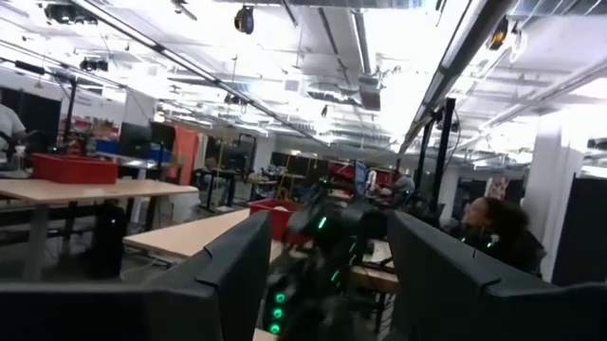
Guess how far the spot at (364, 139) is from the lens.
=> Depth: 5.434 metres.
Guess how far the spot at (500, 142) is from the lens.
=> Depth: 4.839 metres.
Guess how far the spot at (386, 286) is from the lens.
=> Depth: 1.597 metres.
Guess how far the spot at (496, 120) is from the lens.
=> Depth: 4.735 metres.
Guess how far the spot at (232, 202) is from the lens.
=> Depth: 5.222 metres.
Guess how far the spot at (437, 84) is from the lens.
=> Depth: 2.894 metres.
